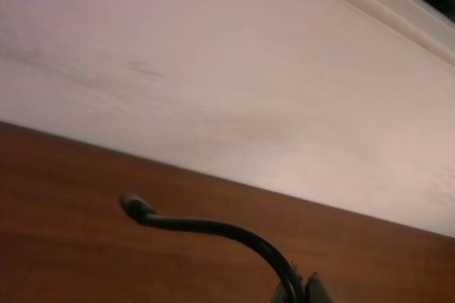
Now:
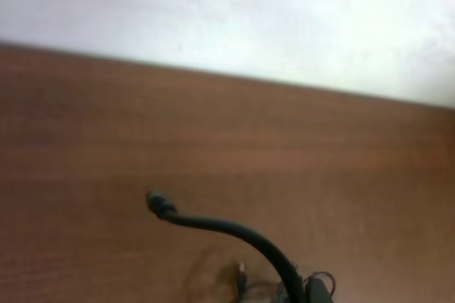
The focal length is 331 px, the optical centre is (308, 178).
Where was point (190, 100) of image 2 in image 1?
[241, 206]
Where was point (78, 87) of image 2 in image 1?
[171, 189]
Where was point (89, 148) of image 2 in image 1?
[167, 231]
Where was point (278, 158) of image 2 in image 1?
[299, 260]
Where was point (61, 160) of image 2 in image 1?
[147, 235]
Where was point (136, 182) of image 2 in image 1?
[191, 260]
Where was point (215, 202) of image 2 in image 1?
[244, 287]
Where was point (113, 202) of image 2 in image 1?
[172, 272]
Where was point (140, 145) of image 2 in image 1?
[200, 234]
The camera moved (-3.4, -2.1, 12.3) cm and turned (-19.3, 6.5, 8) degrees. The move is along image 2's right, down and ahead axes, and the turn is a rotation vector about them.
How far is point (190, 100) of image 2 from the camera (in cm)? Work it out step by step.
Match in image 1: (241, 206)
Lens distortion: small
With the camera's turn undone = (241, 206) rotated by (19.3, -6.5, -8) degrees = (195, 105)
Parallax in x = 195 - 190 = 5 px, too small to triangulate
Depth by eye ≈ 42.9 cm
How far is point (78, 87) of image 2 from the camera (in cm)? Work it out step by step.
Match in image 1: (171, 189)
Lens distortion: small
With the camera's turn undone = (171, 189) rotated by (19.3, -6.5, -8) degrees = (113, 96)
Parallax in x = 113 - 78 = 35 px
Pixels from centre = 113 - 308 = -195 px
Depth = (focal length * move right - pixels from centre * move ahead) / parallax = (331 * (-3.4) - (-195) * 12.3) / 35 = (-1125.4 - (-2398.5)) / 35 = 1273.1 / 35 = 36.4 cm
